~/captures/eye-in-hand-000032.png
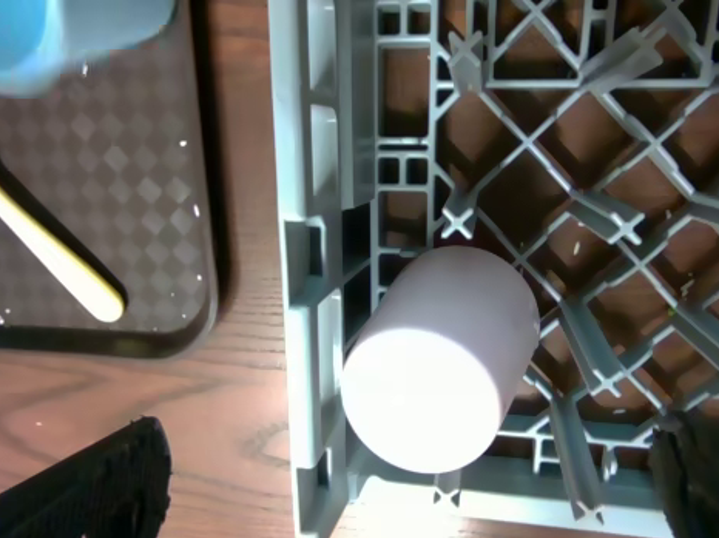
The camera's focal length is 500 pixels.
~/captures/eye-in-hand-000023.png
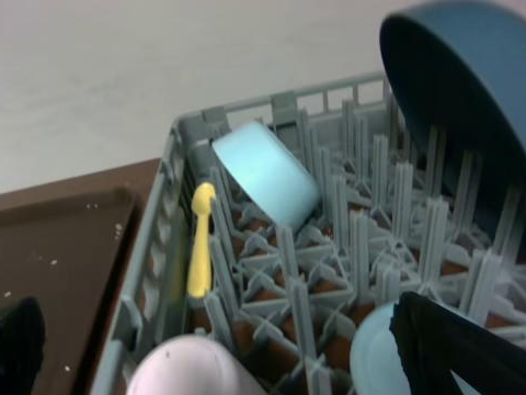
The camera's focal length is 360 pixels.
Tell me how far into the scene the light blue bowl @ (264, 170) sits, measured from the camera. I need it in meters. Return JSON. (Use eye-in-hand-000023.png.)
{"value_m": 0.307}
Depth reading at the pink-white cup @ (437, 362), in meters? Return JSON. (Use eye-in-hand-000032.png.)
{"value_m": 0.165}
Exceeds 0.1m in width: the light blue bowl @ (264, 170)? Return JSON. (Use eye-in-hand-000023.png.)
{"value": false}
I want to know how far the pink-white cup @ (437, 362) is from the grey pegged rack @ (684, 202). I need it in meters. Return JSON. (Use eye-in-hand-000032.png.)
{"value_m": 0.151}
